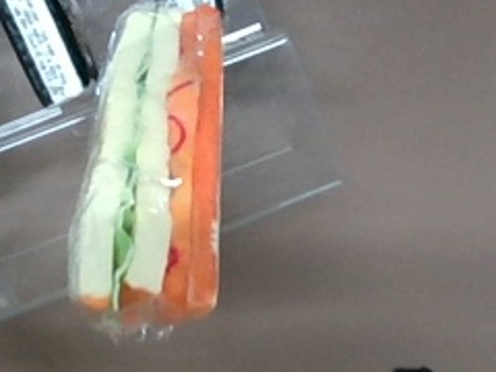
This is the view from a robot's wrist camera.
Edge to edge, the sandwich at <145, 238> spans 5.0 cm.
